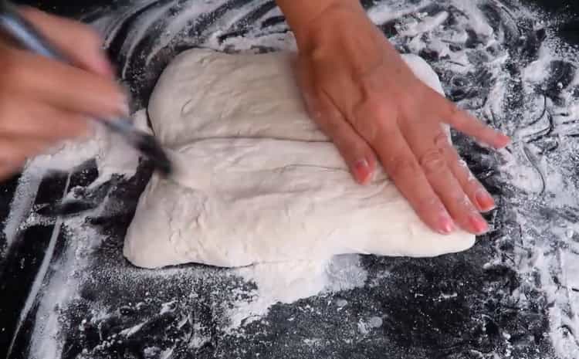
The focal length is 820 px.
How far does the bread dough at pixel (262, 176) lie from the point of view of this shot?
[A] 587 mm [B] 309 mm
[A]
